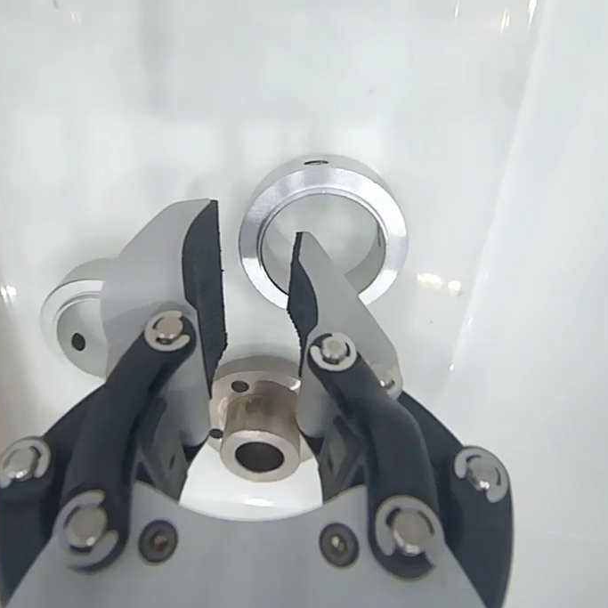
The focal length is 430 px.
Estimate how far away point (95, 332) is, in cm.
16.6
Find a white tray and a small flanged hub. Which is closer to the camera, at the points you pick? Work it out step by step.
White tray: pixel (264, 35), depth: about 11.4 cm
Small flanged hub: pixel (255, 439), depth: about 15.1 cm
Comparison: 11.4 < 15.1
Closer to the camera: white tray
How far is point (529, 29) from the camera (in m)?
0.106
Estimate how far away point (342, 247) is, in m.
0.132
